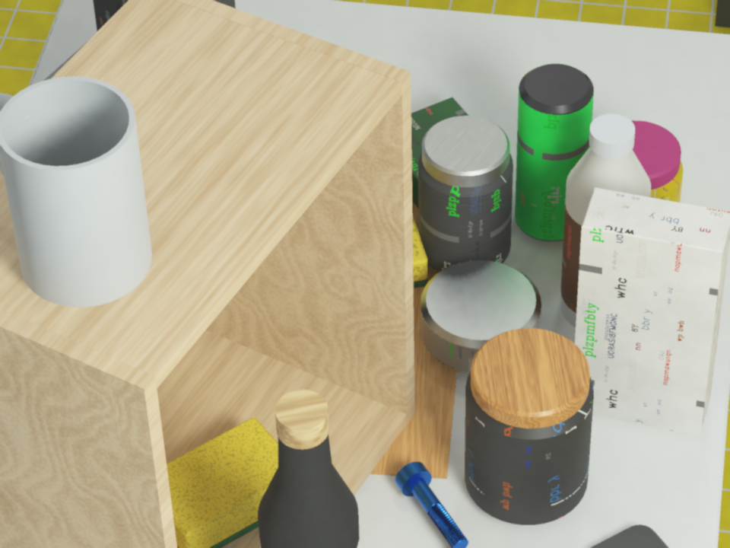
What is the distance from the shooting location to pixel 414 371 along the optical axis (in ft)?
5.33

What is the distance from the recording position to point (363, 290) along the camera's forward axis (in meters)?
1.58

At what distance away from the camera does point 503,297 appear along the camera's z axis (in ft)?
5.53

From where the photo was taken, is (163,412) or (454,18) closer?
(163,412)

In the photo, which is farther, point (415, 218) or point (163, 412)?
point (415, 218)

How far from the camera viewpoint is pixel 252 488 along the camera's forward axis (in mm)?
1560

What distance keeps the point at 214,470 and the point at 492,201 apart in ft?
0.94

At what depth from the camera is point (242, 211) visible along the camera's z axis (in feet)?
4.44

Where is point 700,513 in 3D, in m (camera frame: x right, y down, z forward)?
(0.223, 0.159, 1.594)

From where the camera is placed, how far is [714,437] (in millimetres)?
1640

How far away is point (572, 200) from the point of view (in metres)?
1.63

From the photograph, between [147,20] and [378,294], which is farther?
[378,294]

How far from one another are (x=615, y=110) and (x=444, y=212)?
0.24 m

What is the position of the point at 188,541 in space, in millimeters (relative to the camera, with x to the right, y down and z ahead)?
(-113, 171, 1540)

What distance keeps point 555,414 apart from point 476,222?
230 millimetres

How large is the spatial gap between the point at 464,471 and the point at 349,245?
17.5cm

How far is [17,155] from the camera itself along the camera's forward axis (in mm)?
1240
